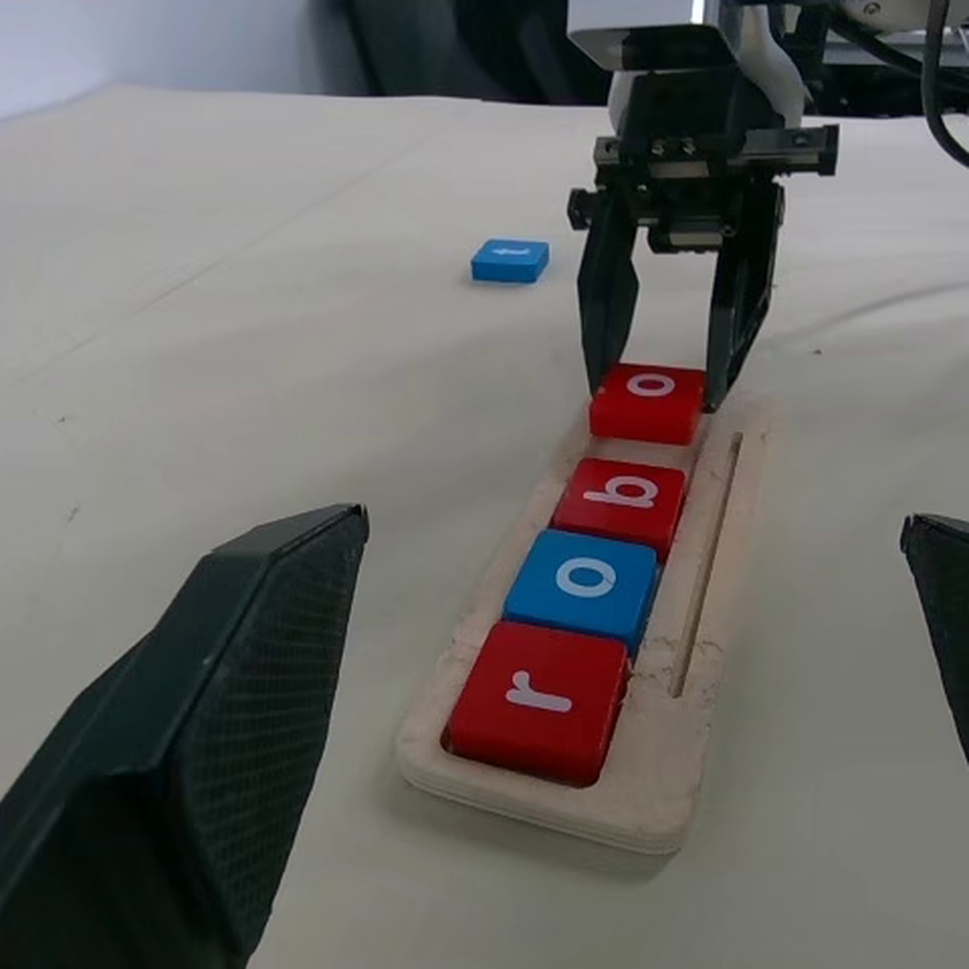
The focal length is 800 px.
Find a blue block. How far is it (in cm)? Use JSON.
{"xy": [511, 261], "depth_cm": 34.4}
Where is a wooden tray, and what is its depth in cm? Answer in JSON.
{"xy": [727, 606], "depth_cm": 17.7}
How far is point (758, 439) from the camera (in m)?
0.234
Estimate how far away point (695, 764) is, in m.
0.145
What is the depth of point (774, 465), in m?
0.233
